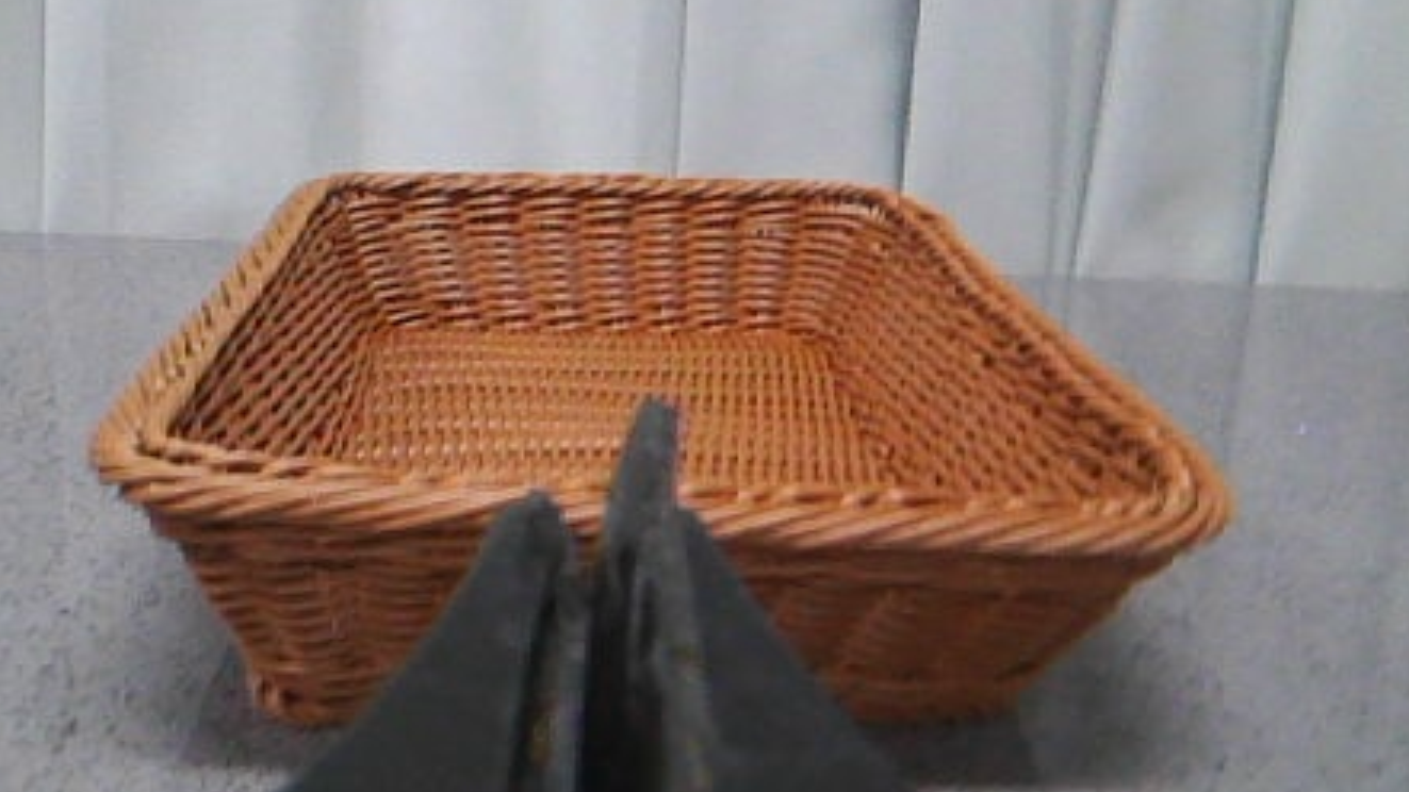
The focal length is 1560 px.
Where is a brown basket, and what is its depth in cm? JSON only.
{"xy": [388, 397], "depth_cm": 54.3}
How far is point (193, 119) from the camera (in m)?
0.789
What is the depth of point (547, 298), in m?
0.630
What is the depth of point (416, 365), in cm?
58.0
